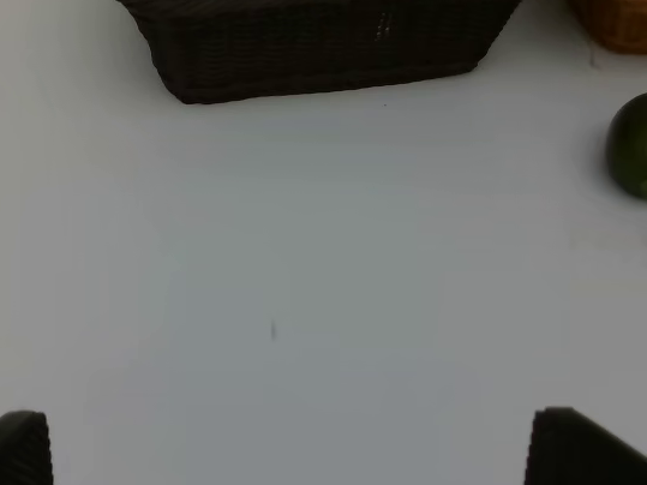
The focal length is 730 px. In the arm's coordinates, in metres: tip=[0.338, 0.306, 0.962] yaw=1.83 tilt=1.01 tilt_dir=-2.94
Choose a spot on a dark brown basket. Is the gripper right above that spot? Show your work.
Dark brown basket: at (312, 30)
Where the gripper would land: below the image
Error right in the image ≈ 0.045 m
Error up in the image ≈ 0.352 m
Image right, in the arm's axes = (cos(yaw), sin(yaw)) = (cos(1.83), sin(1.83)) = (-0.256, 0.967)
Image up, in the arm's axes = (-sin(yaw), cos(yaw)) = (-0.967, -0.256)
Move = error right × image right + error up × image up = 0.045 × (-0.256, 0.967) + 0.352 × (-0.967, -0.256) = (-0.352, -0.047) m
Target = tip + move = (0.338, 0.306) + (-0.352, -0.047) = (-0.014, 0.259) m
Distance to move = √((-0.352)² + (-0.047)²) = 0.355 m
Lined up (within 0.02 m)? 0.355 ≥ 0.02, so no
